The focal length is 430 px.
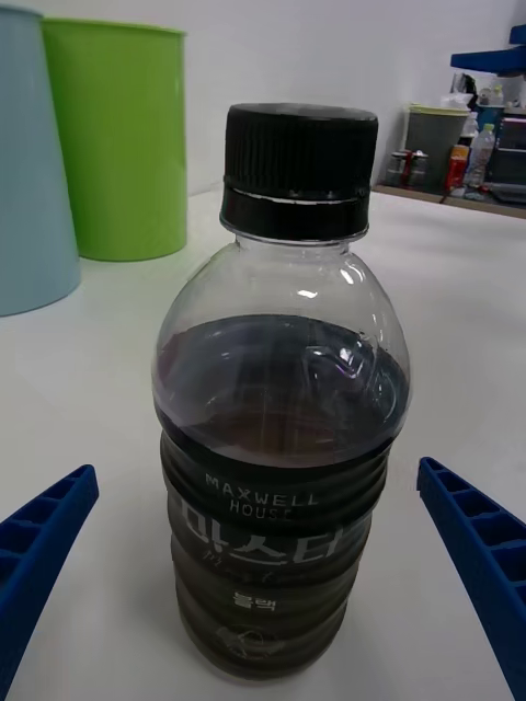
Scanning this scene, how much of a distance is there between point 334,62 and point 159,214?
0.74 metres

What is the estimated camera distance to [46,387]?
30.0cm

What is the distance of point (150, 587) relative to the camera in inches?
7.18

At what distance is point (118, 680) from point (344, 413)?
0.461 ft

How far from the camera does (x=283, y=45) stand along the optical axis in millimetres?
795

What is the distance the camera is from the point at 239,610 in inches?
5.05

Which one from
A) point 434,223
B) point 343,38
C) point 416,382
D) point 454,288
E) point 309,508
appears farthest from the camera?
point 343,38

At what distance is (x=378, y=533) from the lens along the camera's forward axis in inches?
8.22

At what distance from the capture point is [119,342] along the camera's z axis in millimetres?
353

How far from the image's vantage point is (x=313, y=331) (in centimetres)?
9.2

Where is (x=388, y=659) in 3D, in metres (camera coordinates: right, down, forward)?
(0.049, 0.118, 0.163)

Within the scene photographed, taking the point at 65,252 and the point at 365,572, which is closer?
the point at 365,572

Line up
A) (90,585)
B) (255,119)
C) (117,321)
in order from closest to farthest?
(255,119) < (90,585) < (117,321)

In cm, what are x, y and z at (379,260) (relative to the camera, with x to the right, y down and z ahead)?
(14.7, -11.5, 53.4)

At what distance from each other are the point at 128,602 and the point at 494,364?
1.001 ft

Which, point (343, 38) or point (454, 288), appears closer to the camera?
point (454, 288)

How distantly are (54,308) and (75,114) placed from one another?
7.32 inches

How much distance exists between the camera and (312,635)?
14.2 cm

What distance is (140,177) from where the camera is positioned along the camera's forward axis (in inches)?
17.79

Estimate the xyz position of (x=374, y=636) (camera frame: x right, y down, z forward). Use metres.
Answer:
(0.045, 0.113, 0.170)

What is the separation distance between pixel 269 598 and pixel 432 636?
0.307ft

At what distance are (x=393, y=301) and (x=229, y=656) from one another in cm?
35.4

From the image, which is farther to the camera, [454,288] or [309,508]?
[454,288]
